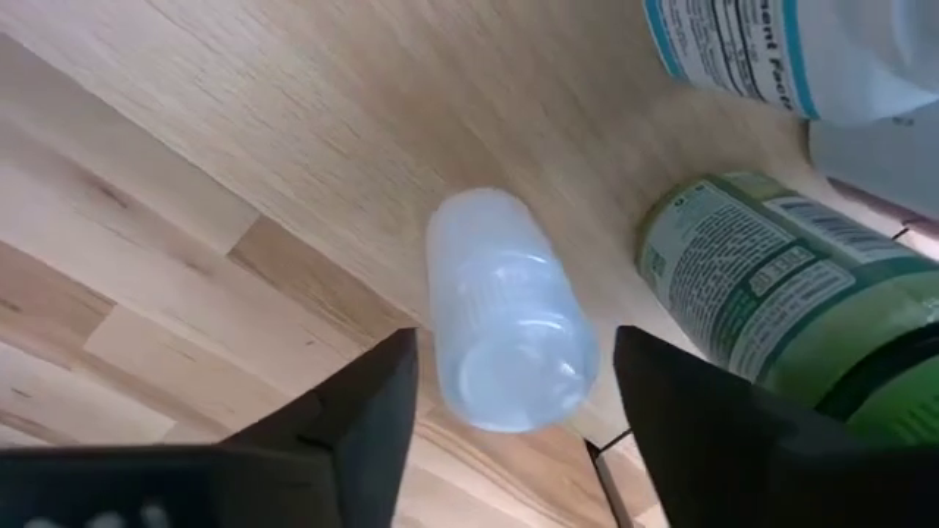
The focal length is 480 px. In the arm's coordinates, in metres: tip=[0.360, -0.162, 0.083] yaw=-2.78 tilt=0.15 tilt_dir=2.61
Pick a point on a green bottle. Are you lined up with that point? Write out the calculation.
Green bottle: pixel (776, 294)
Where the gripper would land: (526, 343)
Offset right in the picture ≈ 0.052 m
Offset up in the picture ≈ 0.015 m
Picture right, in the arm's axes = (cos(yaw), sin(yaw)) = (cos(-2.78), sin(-2.78)) = (-0.935, -0.354)
Picture up, in the arm's axes = (-sin(yaw), cos(yaw)) = (0.354, -0.935)
Move = offset right × picture right + offset up × picture up = 0.052 × (-0.935, -0.354) + 0.015 × (0.354, -0.935) = (-0.043, -0.032) m
Goal = tip + move = (0.360, -0.162) + (-0.043, -0.032) = (0.317, -0.194) m
Length of the move = √((-0.043)² + (-0.032)²) = 0.054 m
Lined up (within 0.02 m)? 0.054 ≥ 0.02, so no
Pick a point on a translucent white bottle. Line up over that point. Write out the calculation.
Translucent white bottle: pixel (505, 317)
Where the gripper would land: (526, 343)
Offset right in the picture ≈ -0.006 m
Offset up in the picture ≈ 0.014 m
Picture right, in the arm's axes = (cos(yaw), sin(yaw)) = (cos(-2.78), sin(-2.78)) = (-0.935, -0.354)
Picture up, in the arm's axes = (-sin(yaw), cos(yaw)) = (0.354, -0.935)
Move = offset right × picture right + offset up × picture up = -0.006 × (-0.935, -0.354) + 0.014 × (0.354, -0.935) = (0.011, -0.011) m
Goal = tip + move = (0.360, -0.162) + (0.011, -0.011) = (0.371, -0.173) m
Length of the move = √(0.011² + (-0.011)²) = 0.016 m
Already lined up (within 0.02 m)? 0.016 < 0.02, so yes
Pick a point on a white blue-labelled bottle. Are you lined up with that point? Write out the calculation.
White blue-labelled bottle: pixel (763, 53)
Where the gripper would land: (526, 343)
Offset right in the picture ≈ 0.038 m
Offset up in the picture ≈ 0.061 m
Picture right, in the arm's axes = (cos(yaw), sin(yaw)) = (cos(-2.78), sin(-2.78)) = (-0.935, -0.354)
Picture up, in the arm's axes = (-sin(yaw), cos(yaw)) = (0.354, -0.935)
Move = offset right × picture right + offset up × picture up = 0.038 × (-0.935, -0.354) + 0.061 × (0.354, -0.935) = (-0.014, -0.070) m
Goal = tip + move = (0.360, -0.162) + (-0.014, -0.070) = (0.346, -0.232) m
Length of the move = √((-0.014)² + (-0.070)²) = 0.071 m
Lined up (within 0.02 m)? 0.071 ≥ 0.02, so no
